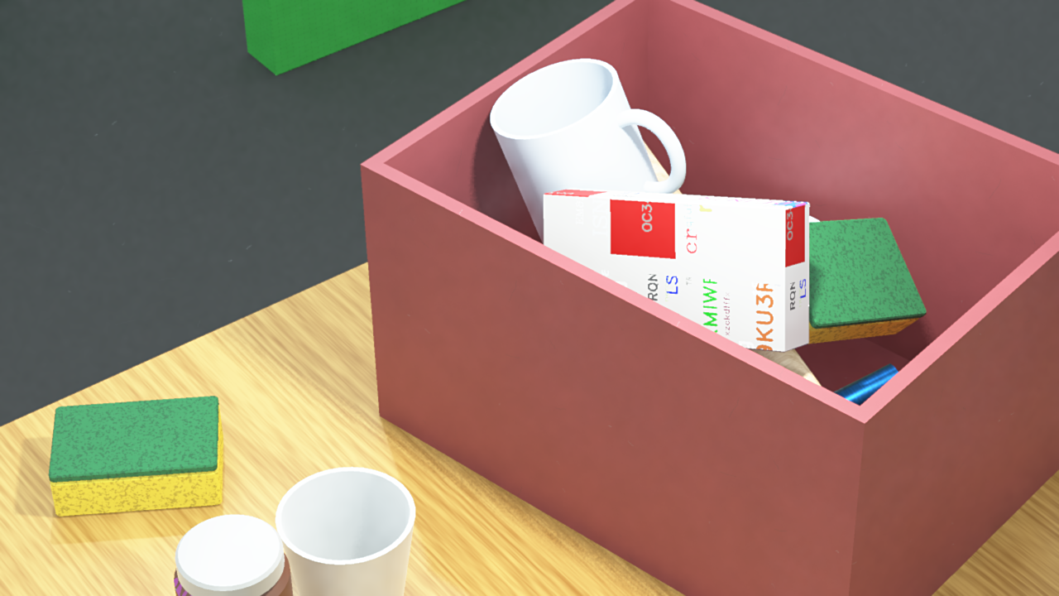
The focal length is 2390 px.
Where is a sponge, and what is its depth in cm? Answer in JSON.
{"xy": [858, 281], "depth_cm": 157.3}
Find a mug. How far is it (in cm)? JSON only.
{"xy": [583, 144], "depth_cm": 157.9}
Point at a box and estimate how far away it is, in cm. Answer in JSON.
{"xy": [696, 257], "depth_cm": 151.3}
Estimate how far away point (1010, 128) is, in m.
3.39
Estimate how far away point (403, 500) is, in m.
1.52
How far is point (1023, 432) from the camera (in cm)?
157.0
